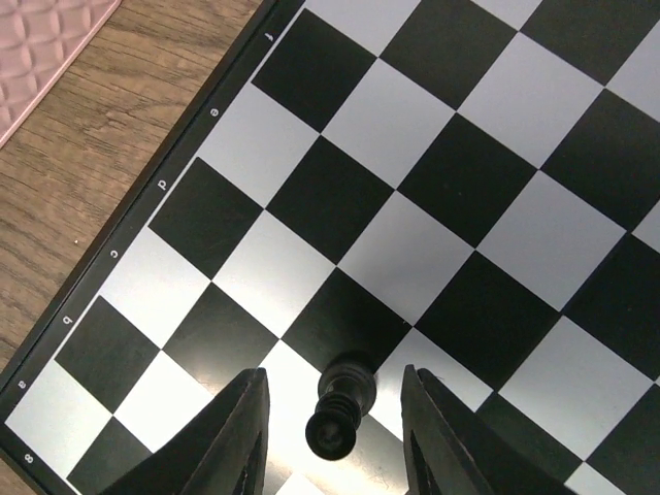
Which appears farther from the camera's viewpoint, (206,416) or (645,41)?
(645,41)

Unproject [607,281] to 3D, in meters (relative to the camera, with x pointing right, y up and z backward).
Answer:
(0.085, -0.010, -0.121)

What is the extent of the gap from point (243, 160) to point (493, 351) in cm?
10.4

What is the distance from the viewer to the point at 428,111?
130 millimetres

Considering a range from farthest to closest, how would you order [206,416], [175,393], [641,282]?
[175,393] → [641,282] → [206,416]

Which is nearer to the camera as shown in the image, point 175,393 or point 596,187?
point 596,187

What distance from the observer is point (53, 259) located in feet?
0.557

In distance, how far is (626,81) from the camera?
121mm

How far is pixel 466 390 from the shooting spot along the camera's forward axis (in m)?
0.127

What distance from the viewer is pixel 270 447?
137 mm

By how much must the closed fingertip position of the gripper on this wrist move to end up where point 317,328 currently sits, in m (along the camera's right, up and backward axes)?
(-0.005, 0.007, -0.040)

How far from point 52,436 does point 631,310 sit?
0.205m

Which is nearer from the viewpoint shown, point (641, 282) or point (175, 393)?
point (641, 282)

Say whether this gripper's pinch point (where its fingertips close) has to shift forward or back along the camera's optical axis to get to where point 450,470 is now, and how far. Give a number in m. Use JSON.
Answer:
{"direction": "back", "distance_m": 0.032}

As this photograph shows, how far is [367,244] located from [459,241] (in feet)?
0.096

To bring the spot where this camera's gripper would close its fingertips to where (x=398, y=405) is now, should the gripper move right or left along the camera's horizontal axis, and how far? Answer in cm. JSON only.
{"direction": "right", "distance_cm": 2.1}

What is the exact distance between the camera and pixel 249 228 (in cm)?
13.9

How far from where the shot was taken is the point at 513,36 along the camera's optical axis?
0.415 feet

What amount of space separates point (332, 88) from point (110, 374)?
13.0 centimetres

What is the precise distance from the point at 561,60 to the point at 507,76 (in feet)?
0.054

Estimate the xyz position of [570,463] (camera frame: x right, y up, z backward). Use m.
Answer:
(0.074, -0.066, -0.122)

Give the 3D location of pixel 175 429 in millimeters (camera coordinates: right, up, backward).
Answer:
(-54, -65, -142)

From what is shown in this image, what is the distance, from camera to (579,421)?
0.122m

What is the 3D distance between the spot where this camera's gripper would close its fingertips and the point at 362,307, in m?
0.041

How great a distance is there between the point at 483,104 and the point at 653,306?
0.080 metres

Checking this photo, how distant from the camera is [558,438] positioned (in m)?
0.123

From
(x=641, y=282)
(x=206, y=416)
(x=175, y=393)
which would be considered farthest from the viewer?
(x=175, y=393)
